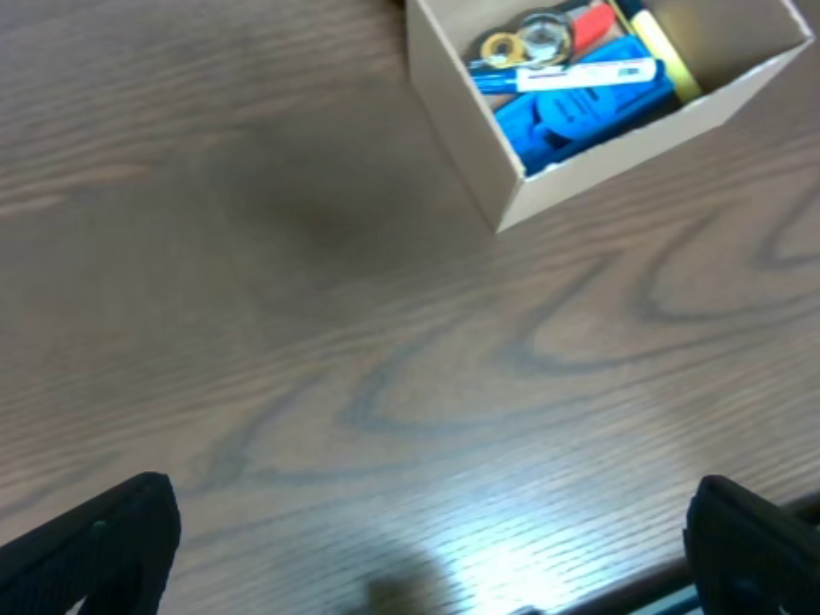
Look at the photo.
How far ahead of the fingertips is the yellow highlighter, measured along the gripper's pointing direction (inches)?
~14.1 in
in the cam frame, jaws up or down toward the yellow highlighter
Up
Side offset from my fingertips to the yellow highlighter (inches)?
6.6 in right
